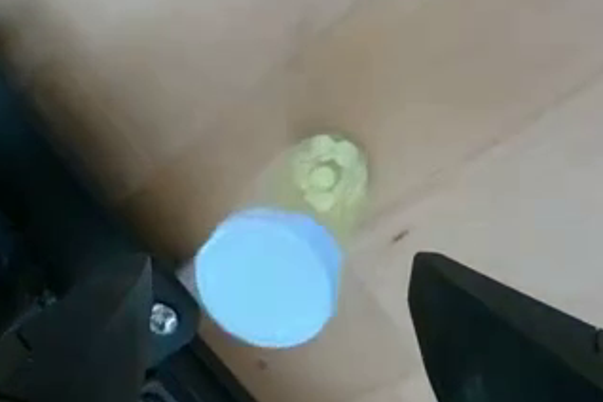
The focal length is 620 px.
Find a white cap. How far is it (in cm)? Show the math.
Pixel: (268, 260)
Edge pixels: (196, 277), (338, 277)
Apparent size = 338 - 196 = 142 px
Actual size ≈ 2.7 cm
Distance from the camera = focal length · actual size / apparent size = 620 · 2.7 / 142 = 11.8 cm
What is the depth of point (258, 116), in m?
0.170
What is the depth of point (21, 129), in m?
0.171
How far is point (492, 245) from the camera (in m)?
0.159
